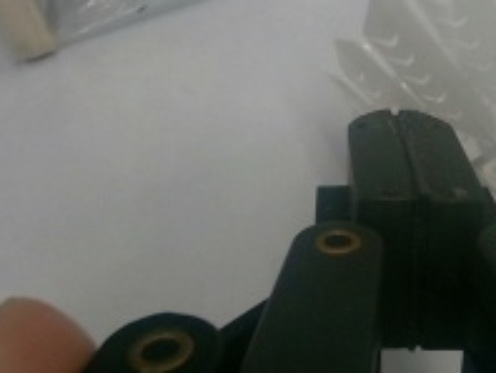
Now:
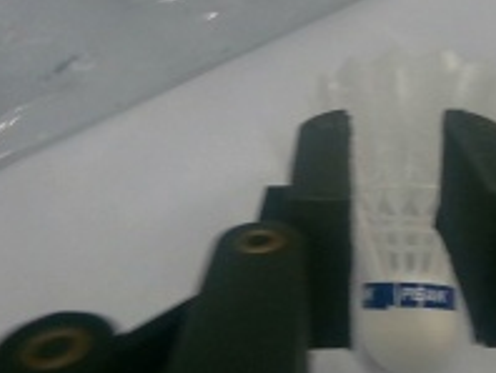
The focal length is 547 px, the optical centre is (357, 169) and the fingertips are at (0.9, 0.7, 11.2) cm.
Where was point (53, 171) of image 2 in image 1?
[271, 10]
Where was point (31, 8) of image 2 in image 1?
out of view
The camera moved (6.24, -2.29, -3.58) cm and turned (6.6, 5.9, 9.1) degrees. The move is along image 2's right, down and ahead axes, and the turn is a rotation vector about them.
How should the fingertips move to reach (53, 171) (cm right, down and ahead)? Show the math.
Match in image 1: (271, 10)
Lens distortion: small
Corrected for the turn = (271, 10) rotated by (-6.6, -5.9, -9.1) degrees = (196, 93)
Disparity in x = 196 - 53 = 143 px
Pixels from centre = 196 - 357 = -161 px
Depth = (focal length · move right - pixels from centre · move ahead) / disparity = (547 · 6.24 - (-161) · (-3.58)) / 143 = (3413.28 - 576.38) / 143 = 2836.9 / 143 = 19.8 cm
Right of the camera = (x - centre x) · depth / focal length = (53 - 357) · 19.8 / 547 = -11.0 cm
Down from the camera = (y - centre y) · depth / focal length = (171 - 169) · 19.8 / 547 = 0.1 cm
Offset = (right, down, depth) - fingertips = (-11.0, 0.1, 19.8) - (0.9, 0.7, 11.2) = (-11.9, -0.6, 8.6) cm
Between the fingers? no
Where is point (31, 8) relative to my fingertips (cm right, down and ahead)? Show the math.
Match in image 1: out of view, so can't triangulate
Depth ≈ 23.7 cm
Right of the camera ≈ -14.3 cm
Down from the camera ≈ -7.1 cm
Offset = (right, down, depth) - fingertips = (-14.3, -7.1, 23.7) - (0.9, 0.7, 11.2) = (-15.2, -7.8, 12.5) cm
Between the fingers? no
